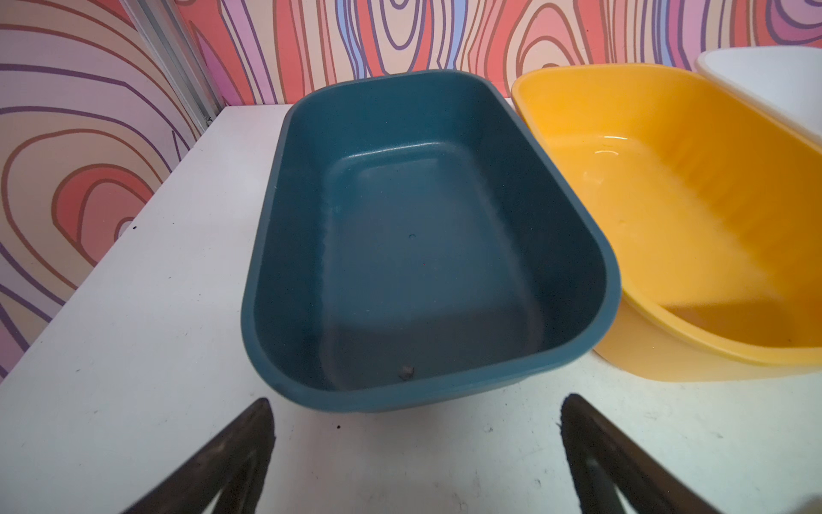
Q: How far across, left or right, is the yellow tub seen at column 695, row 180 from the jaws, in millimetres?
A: 236 millimetres right, roughly.
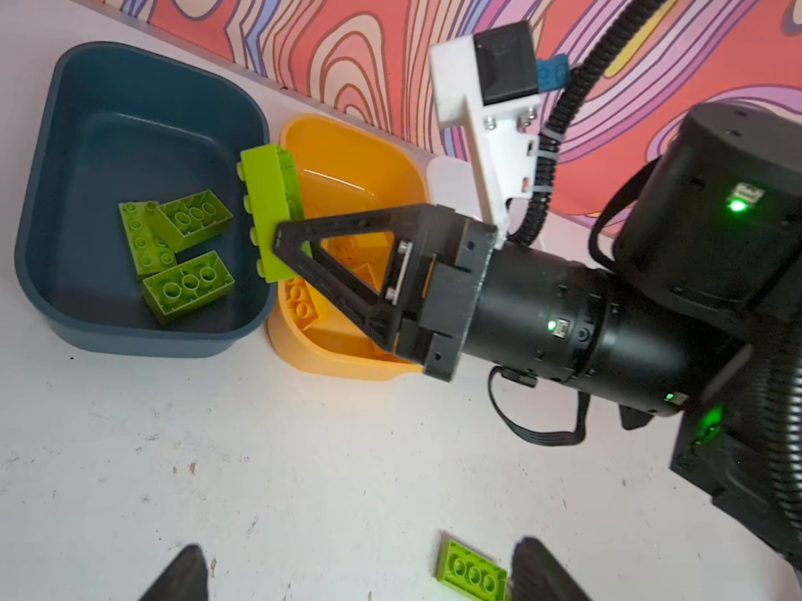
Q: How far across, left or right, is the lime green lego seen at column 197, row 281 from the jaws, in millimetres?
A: 122 millimetres left, roughly.
